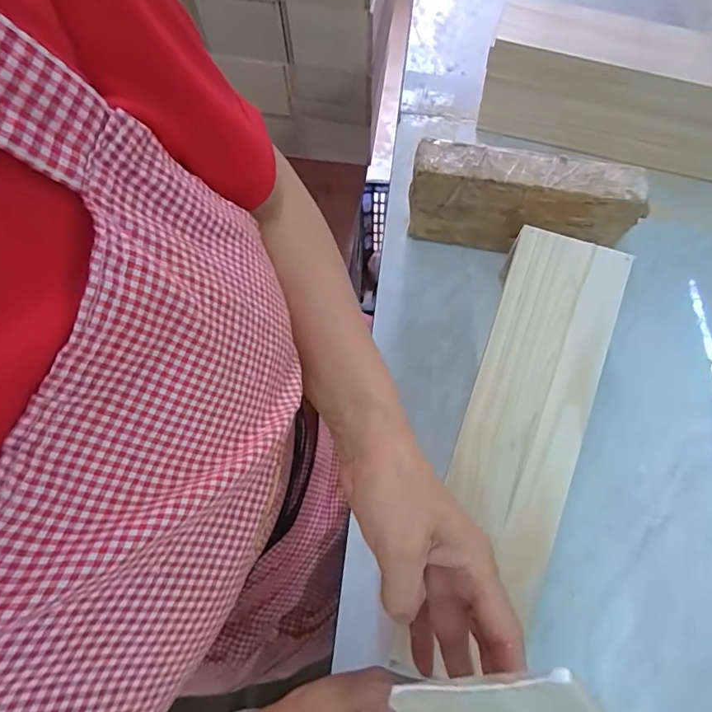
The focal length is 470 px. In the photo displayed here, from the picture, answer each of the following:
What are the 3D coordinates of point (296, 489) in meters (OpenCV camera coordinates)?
(-0.047, 0.107, 0.390)

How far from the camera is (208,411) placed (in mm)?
206

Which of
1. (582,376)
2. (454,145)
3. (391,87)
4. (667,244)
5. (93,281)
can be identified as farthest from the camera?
(391,87)

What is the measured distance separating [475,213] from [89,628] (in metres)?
0.406

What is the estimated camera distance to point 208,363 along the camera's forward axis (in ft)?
0.653

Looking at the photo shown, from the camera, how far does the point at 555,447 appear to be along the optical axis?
1.142ft

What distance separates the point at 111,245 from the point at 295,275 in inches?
5.66

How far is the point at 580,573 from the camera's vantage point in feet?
1.189

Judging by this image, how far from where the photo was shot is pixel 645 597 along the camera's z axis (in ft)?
1.158

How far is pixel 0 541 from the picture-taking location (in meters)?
0.157

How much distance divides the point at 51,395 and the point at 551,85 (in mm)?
539

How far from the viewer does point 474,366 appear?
44.2 centimetres

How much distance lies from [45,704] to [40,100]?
0.194 meters

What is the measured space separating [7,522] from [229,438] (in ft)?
0.261

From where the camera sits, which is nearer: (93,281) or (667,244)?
(93,281)

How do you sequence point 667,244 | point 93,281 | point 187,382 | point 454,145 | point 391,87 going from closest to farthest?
point 93,281 < point 187,382 < point 454,145 < point 667,244 < point 391,87

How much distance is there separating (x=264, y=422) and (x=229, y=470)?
0.029m

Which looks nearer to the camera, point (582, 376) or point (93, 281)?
point (93, 281)

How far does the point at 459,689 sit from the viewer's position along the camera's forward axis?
0.698 feet

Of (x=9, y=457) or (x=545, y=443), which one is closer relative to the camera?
(x=9, y=457)

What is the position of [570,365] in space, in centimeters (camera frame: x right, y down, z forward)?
(16.2, 0.6, 34.1)

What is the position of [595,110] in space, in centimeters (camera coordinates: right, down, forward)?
(26.7, -27.5, 49.1)

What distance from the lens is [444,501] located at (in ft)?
0.845
